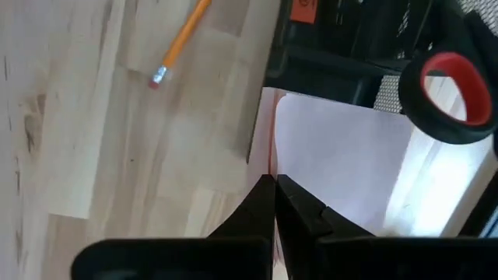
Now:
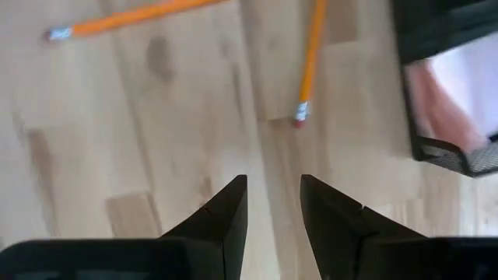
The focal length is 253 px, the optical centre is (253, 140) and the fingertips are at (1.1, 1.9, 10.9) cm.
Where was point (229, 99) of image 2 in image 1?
[94, 29]
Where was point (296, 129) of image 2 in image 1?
[150, 89]
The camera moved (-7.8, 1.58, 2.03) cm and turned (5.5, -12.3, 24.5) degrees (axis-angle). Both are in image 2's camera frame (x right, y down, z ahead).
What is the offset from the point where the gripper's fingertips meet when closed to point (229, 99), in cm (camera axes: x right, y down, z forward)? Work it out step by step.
Match in image 1: (94, 29)
Lens distortion: small
Corrected for the turn = (94, 29) rotated by (-5.5, 12.3, -24.5) degrees = (141, 121)
Parallax in x = 141 - 229 = -88 px
Pixels from centre = 141 - 253 = -112 px
Depth = (focal length * move right - pixels from centre * move ahead) / parallax = (253 * (-7.8) - (-112) * 2.03) / (-88) = (-1973.4 - (-227.36)) / (-88) = -1746.04 / (-88) = 19.8 cm
Right of the camera = (x - centre x) * depth / focal length = (229 - 253) * 19.8 / 253 = -1.9 cm
Down from the camera = (y - centre y) * depth / focal length = (99 - 140) * 19.8 / 253 = -3.2 cm
Offset = (right, down, depth) - fingertips = (-1.9, -3.2, 19.8) - (1.1, 1.9, 10.9) = (-3.0, -5.1, 8.9) cm
Between the fingers? no
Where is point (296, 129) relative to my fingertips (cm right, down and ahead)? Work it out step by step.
Match in image 1: (150, 89)
Lens distortion: small
Corrected for the turn = (150, 89) rotated by (-5.5, 12.3, -24.5) degrees = (202, 148)
Parallax in x = 202 - 296 = -94 px
Pixels from centre = 202 - 253 = -51 px
Depth = (focal length * move right - pixels from centre * move ahead) / parallax = (253 * (-7.8) - (-51) * 2.03) / (-94) = (-1973.4 - (-103.53)) / (-94) = -1869.87 / (-94) = 19.9 cm
Right of the camera = (x - centre x) * depth / focal length = (296 - 253) * 19.9 / 253 = 3.4 cm
Down from the camera = (y - centre y) * depth / focal length = (129 - 140) * 19.9 / 253 = -0.9 cm
Offset = (right, down, depth) - fingertips = (3.4, -0.9, 19.9) - (1.1, 1.9, 10.9) = (2.3, -2.8, 9.0) cm
Between the fingers? no
